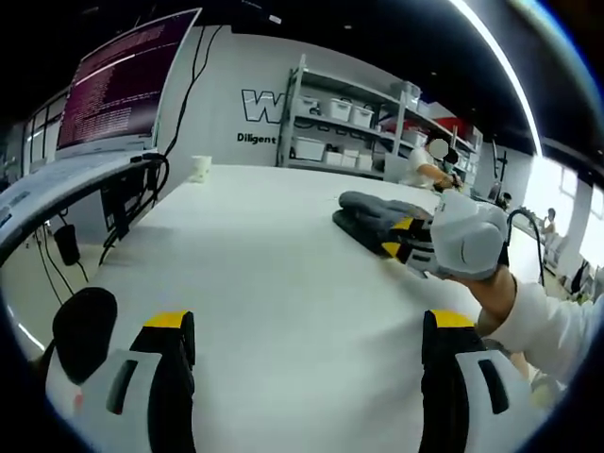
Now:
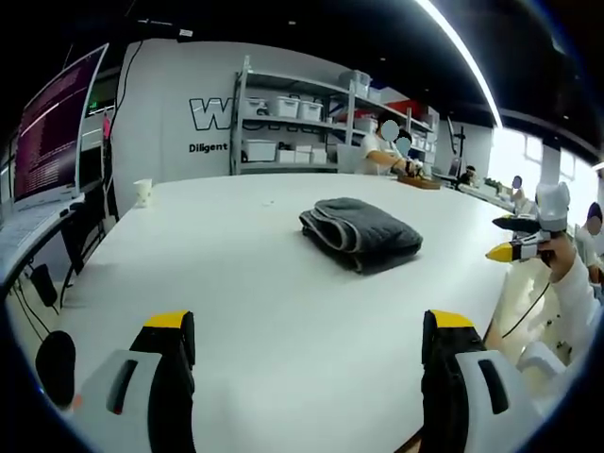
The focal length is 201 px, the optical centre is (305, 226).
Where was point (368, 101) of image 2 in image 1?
[417, 114]
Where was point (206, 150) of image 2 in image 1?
[254, 141]
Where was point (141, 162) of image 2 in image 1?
[186, 144]
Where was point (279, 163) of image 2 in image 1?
[326, 164]
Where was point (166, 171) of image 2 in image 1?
[212, 156]
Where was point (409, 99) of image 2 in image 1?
[455, 117]
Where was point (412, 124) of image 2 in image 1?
[457, 142]
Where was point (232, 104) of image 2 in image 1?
[284, 100]
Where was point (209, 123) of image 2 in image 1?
[260, 115]
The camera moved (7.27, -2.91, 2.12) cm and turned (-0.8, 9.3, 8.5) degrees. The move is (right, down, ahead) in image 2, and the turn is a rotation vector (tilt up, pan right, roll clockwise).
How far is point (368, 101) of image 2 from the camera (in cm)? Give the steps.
Same point in image 1: (417, 114)
Lens distortion: too large to triangulate
Depth ~ 254.8 cm
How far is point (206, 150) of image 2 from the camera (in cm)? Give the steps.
Same point in image 1: (254, 141)
Lens distortion: too large to triangulate
Depth ~ 227.6 cm
